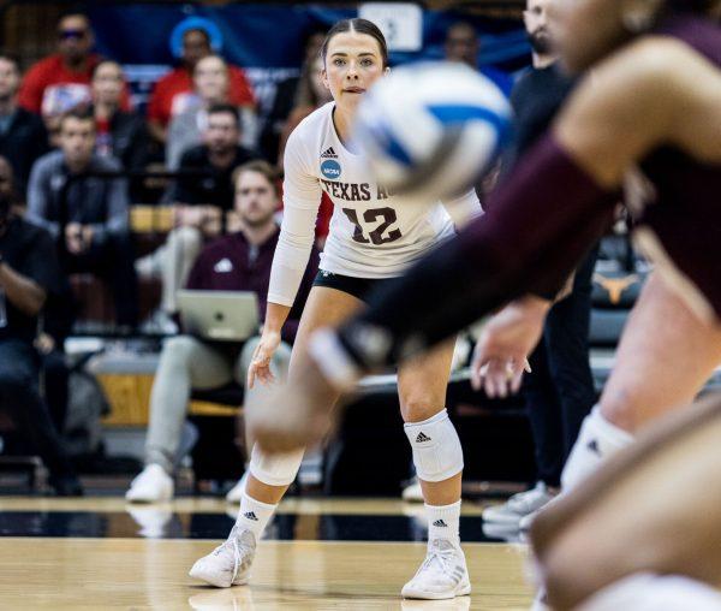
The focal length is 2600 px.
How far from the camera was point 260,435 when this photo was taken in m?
3.96

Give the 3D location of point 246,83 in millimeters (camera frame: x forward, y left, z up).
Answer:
(18396, 803, 1568)

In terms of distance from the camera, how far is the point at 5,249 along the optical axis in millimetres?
14257

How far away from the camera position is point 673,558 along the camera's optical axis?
3773mm

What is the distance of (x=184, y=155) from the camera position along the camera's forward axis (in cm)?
1638

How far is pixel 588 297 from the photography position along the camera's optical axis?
11407mm

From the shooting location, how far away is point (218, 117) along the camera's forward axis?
1569 cm

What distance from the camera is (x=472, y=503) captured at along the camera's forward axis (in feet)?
44.0

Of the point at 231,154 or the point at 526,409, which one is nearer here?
the point at 526,409

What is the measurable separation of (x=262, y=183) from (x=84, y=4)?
617 cm

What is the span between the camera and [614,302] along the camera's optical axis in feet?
46.8

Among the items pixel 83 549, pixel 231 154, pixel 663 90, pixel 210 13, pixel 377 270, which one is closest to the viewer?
pixel 663 90

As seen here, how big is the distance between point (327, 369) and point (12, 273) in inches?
404

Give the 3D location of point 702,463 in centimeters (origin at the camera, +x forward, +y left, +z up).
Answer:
(382, -50, -23)

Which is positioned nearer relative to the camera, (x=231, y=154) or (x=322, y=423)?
(x=322, y=423)

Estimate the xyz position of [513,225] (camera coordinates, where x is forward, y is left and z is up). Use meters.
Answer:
(3.88, -0.23, 0.12)

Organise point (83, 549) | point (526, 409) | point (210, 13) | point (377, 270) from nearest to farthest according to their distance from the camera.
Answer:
point (377, 270) → point (83, 549) → point (526, 409) → point (210, 13)

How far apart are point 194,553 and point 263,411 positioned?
545cm

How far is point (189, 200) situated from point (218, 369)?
2.28 metres

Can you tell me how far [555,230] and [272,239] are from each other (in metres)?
10.3

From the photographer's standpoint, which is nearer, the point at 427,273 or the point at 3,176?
the point at 427,273

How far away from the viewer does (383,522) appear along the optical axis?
11.6 m

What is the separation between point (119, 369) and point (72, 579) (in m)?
7.65
